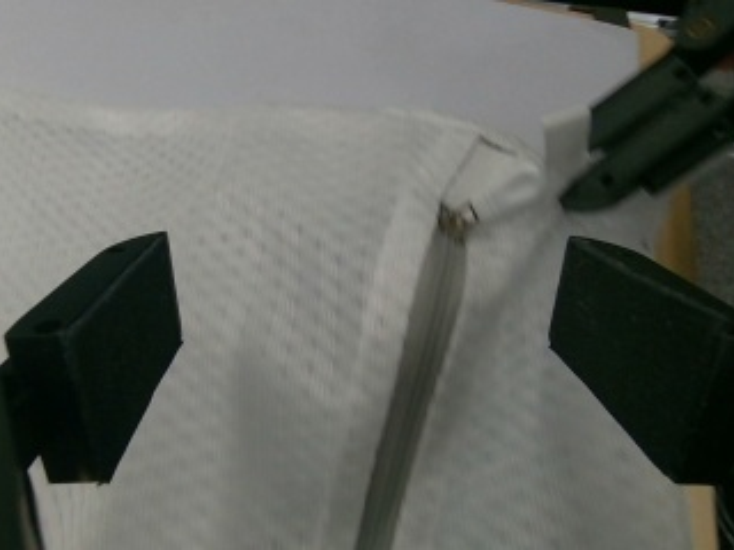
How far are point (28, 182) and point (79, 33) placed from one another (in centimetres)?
9.7

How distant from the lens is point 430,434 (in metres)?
0.157

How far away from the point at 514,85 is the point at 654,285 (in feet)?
0.628

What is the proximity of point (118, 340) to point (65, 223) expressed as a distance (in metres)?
0.144

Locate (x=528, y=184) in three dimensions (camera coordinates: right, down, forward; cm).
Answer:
(4.9, -2.8, 15.6)

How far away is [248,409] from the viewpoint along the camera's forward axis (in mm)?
154

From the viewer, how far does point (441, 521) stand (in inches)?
5.90

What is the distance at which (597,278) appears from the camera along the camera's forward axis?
0.311ft

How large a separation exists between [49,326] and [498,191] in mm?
127

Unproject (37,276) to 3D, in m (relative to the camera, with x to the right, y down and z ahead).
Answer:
(-0.125, 0.000, 0.179)

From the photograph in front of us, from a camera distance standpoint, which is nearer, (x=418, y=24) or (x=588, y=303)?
(x=588, y=303)

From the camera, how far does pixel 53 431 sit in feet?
0.225

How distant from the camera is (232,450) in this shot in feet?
0.496

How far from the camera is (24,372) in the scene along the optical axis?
0.214 ft

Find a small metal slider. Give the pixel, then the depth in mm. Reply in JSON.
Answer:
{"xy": [459, 216], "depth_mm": 155}

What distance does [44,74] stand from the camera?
232mm

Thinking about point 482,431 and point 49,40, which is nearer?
point 482,431

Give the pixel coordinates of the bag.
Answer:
[225, 285]

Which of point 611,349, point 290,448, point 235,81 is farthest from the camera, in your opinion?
point 235,81
